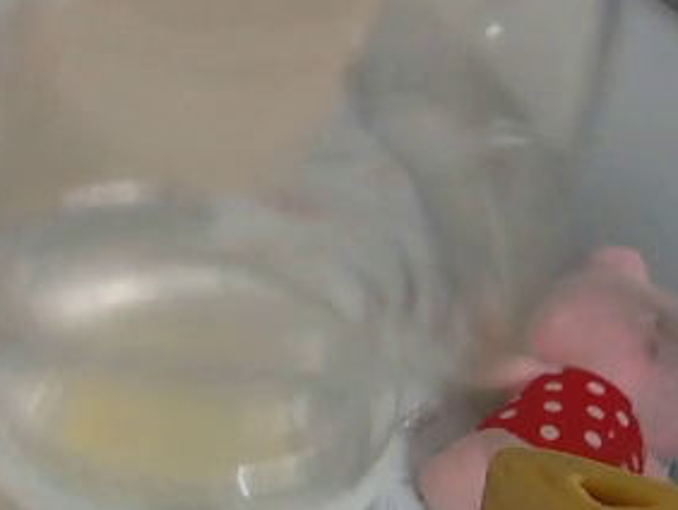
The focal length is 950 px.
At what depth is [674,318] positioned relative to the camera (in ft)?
1.764

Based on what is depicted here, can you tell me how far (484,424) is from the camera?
48.3 cm

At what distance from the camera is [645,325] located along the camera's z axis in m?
0.525

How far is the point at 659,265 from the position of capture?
30.10 inches

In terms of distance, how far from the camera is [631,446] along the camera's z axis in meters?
0.488

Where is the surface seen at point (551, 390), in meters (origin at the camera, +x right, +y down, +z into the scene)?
(0.100, 0.064, 0.491)

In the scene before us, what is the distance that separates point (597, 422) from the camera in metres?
0.478

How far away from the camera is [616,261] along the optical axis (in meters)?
0.574

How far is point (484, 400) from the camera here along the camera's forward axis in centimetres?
53.0

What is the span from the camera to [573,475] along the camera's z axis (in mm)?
90

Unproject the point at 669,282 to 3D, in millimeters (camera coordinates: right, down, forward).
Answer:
(243, 18, 768)
